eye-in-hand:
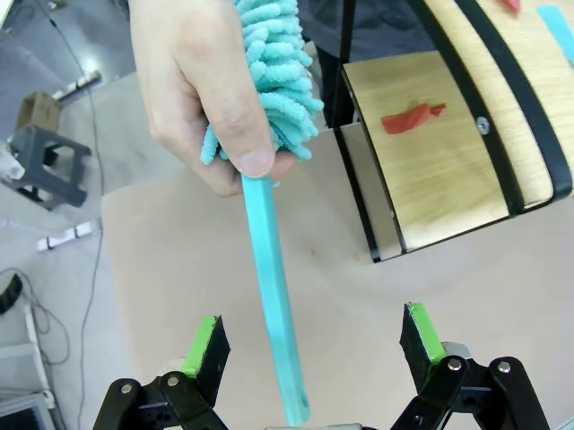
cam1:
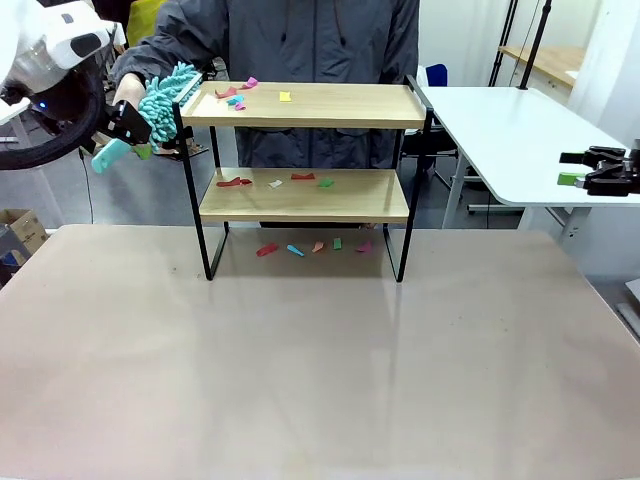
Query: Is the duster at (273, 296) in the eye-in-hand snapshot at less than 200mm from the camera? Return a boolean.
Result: True
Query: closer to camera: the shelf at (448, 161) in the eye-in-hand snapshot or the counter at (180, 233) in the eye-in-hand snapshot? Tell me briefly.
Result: Going with the shelf.
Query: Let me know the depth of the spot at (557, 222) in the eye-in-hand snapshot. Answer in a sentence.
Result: The spot at (557, 222) in the eye-in-hand snapshot sits about 413mm away.
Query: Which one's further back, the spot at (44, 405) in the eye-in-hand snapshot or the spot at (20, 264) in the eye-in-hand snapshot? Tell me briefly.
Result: The spot at (20, 264) in the eye-in-hand snapshot.
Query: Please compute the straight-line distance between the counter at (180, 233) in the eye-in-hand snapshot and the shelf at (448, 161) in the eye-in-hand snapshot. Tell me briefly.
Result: Best guess: 365mm.
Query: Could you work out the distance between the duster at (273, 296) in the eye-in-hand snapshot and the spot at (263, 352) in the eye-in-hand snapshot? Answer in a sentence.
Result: It comes to 308mm.
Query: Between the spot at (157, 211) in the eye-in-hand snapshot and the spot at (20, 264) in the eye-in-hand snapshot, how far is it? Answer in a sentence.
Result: It comes to 1709mm.
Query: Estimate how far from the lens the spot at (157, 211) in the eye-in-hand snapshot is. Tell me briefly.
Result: Close to 467mm.
